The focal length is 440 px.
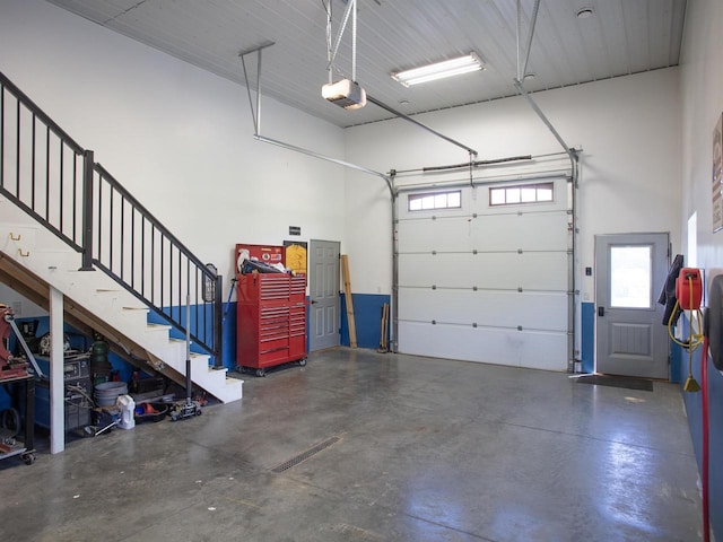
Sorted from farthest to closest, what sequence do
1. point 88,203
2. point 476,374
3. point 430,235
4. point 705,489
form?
point 430,235
point 476,374
point 88,203
point 705,489

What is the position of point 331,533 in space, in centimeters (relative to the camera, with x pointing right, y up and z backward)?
(-18, -154, -258)

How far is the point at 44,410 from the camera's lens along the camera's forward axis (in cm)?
400

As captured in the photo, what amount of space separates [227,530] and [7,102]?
14.7ft

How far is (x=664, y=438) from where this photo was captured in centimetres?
402

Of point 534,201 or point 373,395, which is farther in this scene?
point 534,201

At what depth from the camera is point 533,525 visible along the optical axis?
2.67 m

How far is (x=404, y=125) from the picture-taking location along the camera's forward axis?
319 inches

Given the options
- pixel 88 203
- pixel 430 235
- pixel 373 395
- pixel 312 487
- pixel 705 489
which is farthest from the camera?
pixel 430 235

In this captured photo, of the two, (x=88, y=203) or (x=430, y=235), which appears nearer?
(x=88, y=203)

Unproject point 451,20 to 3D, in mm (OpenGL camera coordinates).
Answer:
(992, 2764, -4863)

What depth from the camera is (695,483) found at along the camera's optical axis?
316cm

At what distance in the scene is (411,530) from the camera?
8.60 ft

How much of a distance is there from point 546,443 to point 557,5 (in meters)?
4.34

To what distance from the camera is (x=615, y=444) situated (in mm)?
3898

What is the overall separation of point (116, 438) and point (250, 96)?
4.76 metres

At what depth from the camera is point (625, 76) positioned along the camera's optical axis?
625 cm

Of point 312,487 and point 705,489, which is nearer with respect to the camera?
point 705,489

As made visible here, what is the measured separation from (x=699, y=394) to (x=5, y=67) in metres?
6.75

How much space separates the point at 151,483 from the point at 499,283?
18.5ft

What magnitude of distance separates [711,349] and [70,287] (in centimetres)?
428

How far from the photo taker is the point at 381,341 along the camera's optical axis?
27.0 ft

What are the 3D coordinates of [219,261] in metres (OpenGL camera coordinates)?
(-2.05, 0.14, -6.36)
